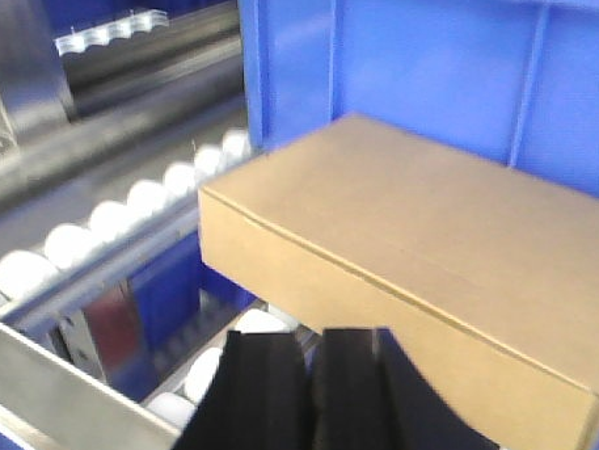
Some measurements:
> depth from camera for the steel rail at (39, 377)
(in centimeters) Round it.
33
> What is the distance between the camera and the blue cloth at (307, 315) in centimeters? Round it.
no blue cloth in this image
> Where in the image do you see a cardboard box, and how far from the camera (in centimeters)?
(446, 244), 33 cm
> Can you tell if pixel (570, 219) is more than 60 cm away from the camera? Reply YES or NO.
NO
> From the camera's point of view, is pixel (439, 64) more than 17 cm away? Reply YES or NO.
YES
